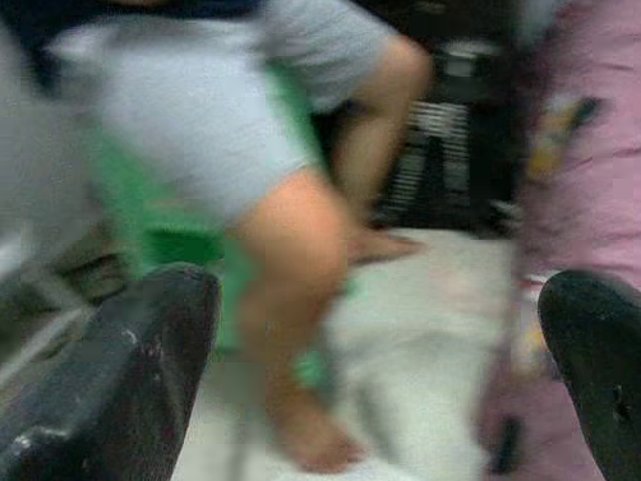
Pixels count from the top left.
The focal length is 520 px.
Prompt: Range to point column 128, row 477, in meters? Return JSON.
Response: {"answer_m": 0.066}

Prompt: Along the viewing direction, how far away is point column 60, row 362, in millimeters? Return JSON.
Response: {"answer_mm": 65}

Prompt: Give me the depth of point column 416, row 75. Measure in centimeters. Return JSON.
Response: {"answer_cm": 88.5}

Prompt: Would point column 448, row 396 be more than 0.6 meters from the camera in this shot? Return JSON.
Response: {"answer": true}

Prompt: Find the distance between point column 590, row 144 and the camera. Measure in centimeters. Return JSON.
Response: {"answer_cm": 67.8}

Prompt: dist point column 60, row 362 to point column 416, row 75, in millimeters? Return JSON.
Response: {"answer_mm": 893}

